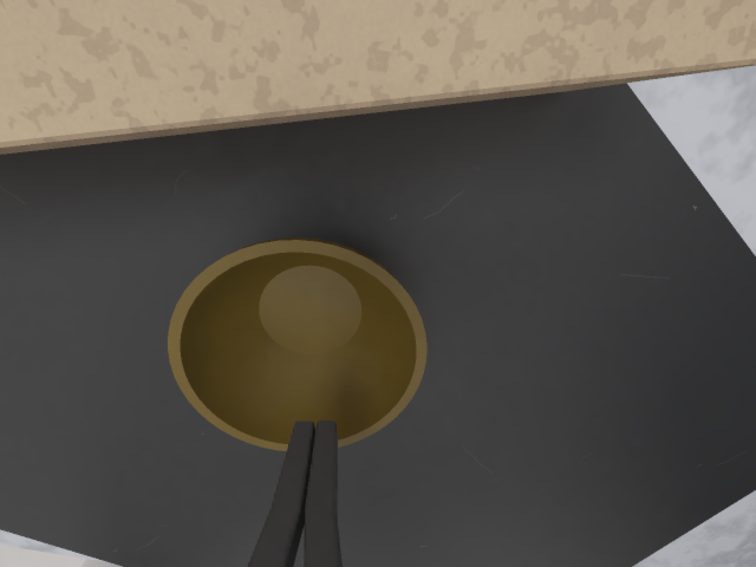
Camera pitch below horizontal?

About 65 deg

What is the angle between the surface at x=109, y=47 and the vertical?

About 90 deg

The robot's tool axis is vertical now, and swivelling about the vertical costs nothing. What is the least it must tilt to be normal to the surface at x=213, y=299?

About 66 deg

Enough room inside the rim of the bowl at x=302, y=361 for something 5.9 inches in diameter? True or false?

False

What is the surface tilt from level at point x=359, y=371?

About 57 deg

